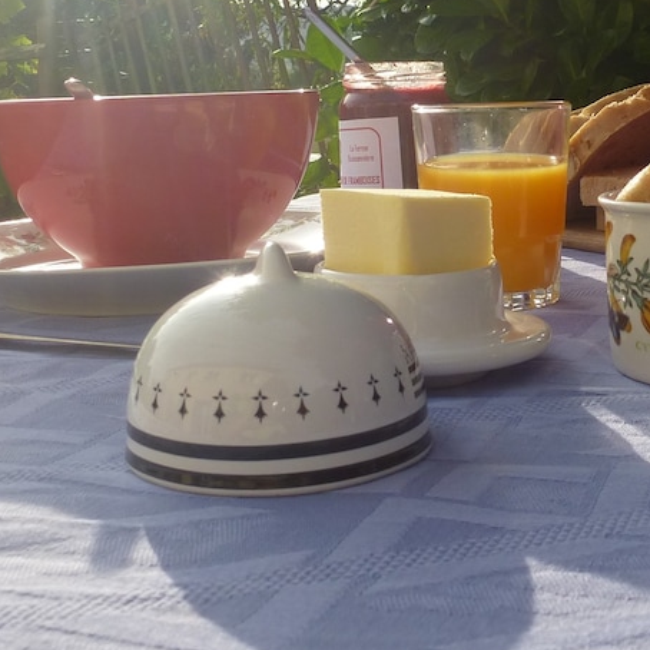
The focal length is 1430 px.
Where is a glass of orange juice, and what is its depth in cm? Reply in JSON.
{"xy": [510, 182], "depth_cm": 63.1}
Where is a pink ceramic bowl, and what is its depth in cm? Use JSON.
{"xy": [155, 171], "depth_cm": 63.9}
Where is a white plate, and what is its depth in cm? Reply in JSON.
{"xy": [78, 285], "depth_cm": 57.8}
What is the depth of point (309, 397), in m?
0.400
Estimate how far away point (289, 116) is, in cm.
67.0
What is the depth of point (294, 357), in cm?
39.9
